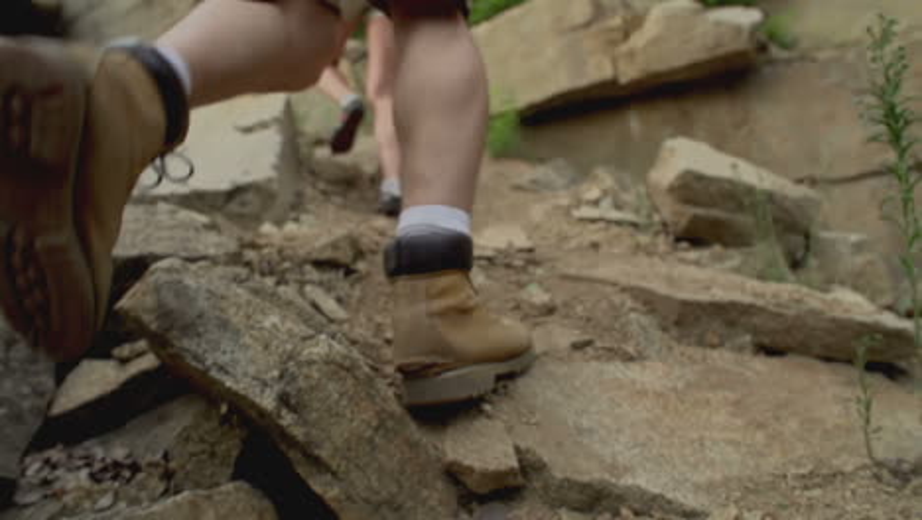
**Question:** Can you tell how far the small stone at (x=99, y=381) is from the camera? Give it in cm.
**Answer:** It's about 215.2 centimetres away.

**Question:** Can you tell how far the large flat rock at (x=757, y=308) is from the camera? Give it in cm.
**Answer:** It's about 276.2 centimetres away.

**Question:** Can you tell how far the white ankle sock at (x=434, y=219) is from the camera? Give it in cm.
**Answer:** It's about 213.3 centimetres away.

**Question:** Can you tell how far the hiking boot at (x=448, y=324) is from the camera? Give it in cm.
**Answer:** It's about 216.0 centimetres away.

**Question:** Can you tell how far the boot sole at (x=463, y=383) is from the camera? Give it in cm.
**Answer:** It's about 215.4 centimetres away.

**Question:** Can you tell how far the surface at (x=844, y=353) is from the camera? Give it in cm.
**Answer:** It's about 270.5 centimetres away.

